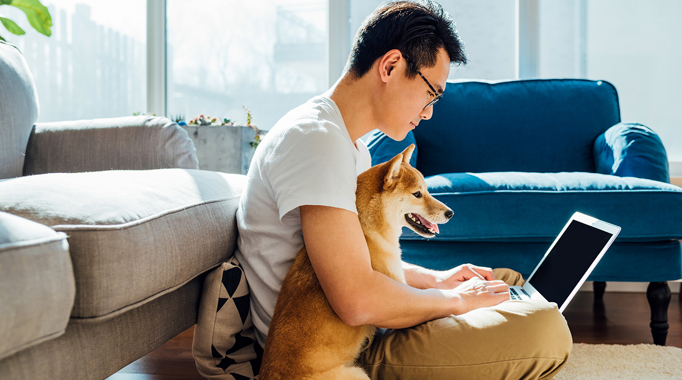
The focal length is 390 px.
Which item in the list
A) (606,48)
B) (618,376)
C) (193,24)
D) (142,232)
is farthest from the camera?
(193,24)

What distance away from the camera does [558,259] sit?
120 cm

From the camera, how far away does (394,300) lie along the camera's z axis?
0.76 meters

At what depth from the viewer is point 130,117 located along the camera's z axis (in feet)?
4.84

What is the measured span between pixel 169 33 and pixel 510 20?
2805mm

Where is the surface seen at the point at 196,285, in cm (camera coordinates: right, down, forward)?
(-35, 23, 94)

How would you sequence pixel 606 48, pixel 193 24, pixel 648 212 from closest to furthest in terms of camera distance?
pixel 648 212 → pixel 606 48 → pixel 193 24

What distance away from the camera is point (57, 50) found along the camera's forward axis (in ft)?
10.8

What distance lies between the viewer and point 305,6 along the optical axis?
3.14m

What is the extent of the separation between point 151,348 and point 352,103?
687 millimetres

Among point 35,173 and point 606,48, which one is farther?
point 606,48

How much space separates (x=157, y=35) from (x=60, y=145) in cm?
232

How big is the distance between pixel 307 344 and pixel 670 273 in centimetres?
147

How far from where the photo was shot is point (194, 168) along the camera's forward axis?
1.49m

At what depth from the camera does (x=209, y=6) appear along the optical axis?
10.7 feet

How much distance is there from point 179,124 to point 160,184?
198cm

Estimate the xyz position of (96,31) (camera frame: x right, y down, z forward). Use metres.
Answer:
(-2.10, -1.36, 3.33)

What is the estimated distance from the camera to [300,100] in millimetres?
3193

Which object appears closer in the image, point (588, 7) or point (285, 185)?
point (285, 185)

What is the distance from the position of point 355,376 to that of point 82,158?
1.23 m

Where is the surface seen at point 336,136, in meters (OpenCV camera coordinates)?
(-0.01, -0.10, 0.74)

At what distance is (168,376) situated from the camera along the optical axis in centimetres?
128

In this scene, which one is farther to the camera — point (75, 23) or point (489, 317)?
point (75, 23)
